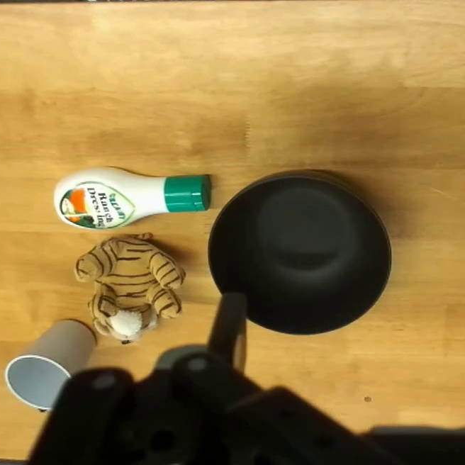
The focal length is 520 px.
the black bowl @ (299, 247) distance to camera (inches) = 21.3
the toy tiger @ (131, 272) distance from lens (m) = 0.522
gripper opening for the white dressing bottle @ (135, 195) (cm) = 4.7
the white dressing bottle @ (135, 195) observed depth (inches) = 19.5
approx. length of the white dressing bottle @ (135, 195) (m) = 0.150
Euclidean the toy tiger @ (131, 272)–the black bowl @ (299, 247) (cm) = 17.2
